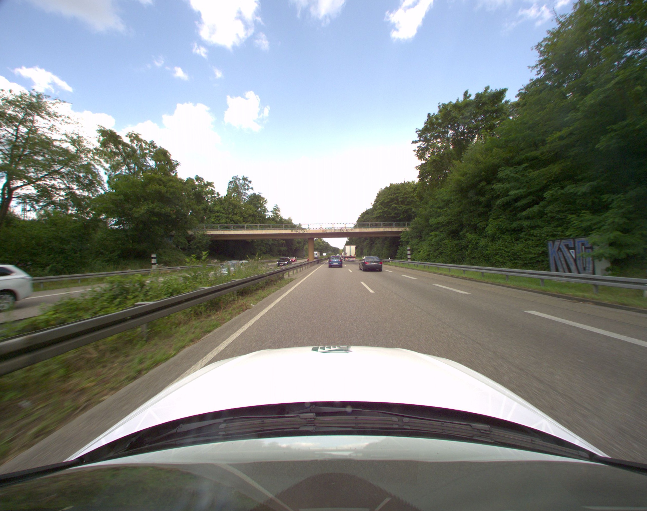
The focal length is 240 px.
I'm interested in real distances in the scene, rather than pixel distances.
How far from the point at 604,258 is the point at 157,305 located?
602 inches

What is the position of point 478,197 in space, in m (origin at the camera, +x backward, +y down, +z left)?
(-17.75, -4.06, -11.01)

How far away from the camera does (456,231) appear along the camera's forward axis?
75.5 ft

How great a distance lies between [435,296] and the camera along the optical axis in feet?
29.3

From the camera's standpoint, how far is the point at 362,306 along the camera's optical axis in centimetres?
714

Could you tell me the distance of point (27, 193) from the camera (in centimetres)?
1551

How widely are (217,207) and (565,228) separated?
159 feet

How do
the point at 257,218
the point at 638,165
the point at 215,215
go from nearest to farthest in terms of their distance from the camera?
the point at 638,165, the point at 215,215, the point at 257,218

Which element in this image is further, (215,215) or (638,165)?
(215,215)

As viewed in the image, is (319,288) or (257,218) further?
(257,218)

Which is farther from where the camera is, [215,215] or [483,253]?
[215,215]

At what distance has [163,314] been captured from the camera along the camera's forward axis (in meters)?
4.30

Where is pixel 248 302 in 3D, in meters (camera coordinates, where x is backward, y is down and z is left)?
(-7.66, 1.51, 2.50)

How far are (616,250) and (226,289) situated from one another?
14.3 metres

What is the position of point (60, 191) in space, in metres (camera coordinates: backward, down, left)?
(-16.41, -4.17, 18.14)

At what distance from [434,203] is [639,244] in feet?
67.4

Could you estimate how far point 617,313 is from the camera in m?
6.21

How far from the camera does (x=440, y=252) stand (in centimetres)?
2487

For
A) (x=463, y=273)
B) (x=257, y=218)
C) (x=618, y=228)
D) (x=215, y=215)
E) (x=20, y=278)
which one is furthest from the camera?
(x=257, y=218)

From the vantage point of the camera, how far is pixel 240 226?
4834 centimetres

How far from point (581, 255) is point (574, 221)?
2390mm

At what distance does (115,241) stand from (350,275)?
24600mm

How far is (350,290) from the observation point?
1044cm
